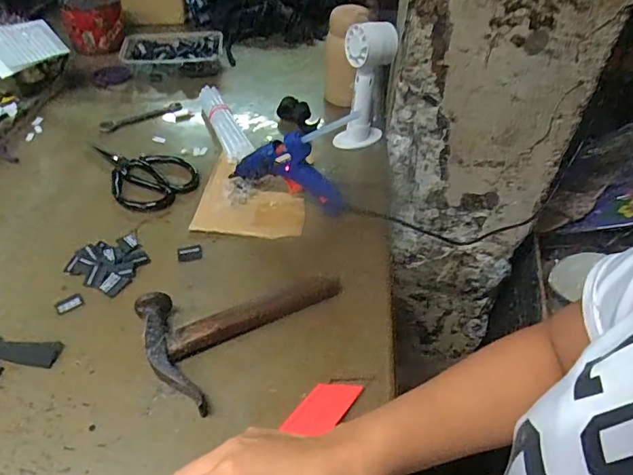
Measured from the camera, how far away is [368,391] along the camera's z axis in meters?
0.41

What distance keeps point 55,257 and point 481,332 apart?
686 millimetres

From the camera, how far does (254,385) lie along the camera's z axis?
16.06 inches

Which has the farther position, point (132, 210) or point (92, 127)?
point (92, 127)

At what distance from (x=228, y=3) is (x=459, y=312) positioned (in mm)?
745

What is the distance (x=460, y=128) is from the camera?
570 mm

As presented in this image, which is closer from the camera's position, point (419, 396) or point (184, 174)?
point (419, 396)

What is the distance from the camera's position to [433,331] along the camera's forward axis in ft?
2.80

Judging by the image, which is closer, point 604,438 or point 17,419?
point 604,438

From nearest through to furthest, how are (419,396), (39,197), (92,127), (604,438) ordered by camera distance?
1. (604,438)
2. (419,396)
3. (39,197)
4. (92,127)

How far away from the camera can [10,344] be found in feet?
1.41

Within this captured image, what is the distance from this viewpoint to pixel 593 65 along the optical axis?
0.51m

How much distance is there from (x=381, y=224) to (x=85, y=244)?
329 mm

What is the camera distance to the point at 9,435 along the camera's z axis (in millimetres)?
374

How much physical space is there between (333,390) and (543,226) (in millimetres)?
570

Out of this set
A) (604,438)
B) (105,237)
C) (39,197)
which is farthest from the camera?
(39,197)

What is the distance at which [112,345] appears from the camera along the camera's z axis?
0.43 m

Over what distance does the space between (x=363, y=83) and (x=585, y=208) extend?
44.9 cm

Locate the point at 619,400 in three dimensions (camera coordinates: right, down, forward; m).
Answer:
(0.147, 0.079, 0.231)

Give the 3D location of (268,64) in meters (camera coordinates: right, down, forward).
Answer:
(-0.087, -0.316, 0.867)

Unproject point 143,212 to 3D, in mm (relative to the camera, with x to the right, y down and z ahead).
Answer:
(-206, -30, 567)

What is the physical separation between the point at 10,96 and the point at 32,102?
3.1cm

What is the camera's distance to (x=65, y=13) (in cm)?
87.8
